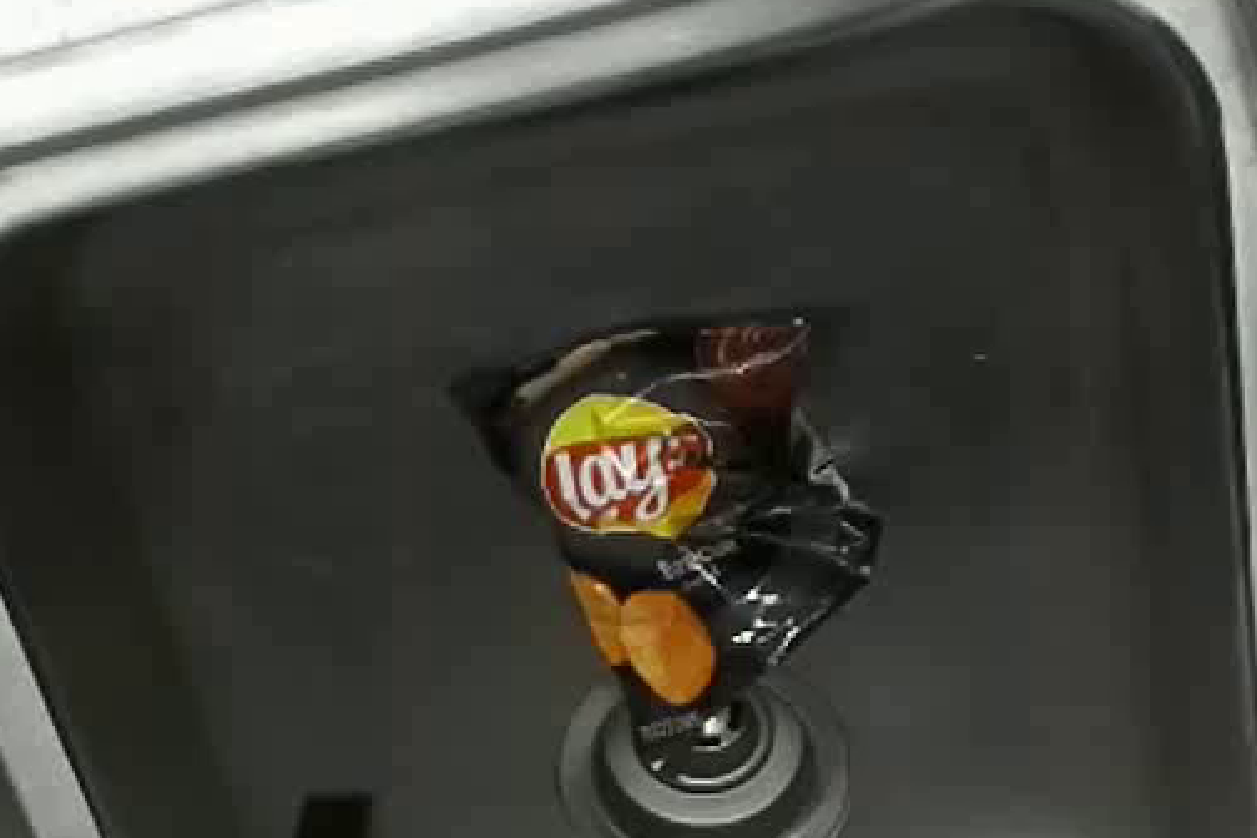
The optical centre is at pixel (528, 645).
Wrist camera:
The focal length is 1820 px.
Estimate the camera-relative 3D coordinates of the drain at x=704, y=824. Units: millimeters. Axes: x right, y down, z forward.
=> 71, 72, 731
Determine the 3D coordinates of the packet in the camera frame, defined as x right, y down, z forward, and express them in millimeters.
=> 45, -67, 607
